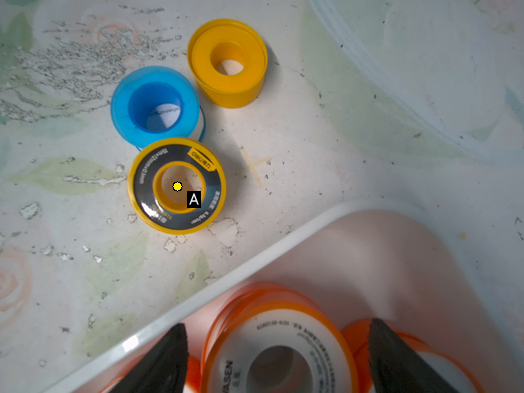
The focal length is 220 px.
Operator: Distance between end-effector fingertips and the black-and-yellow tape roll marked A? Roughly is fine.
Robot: 4 inches.
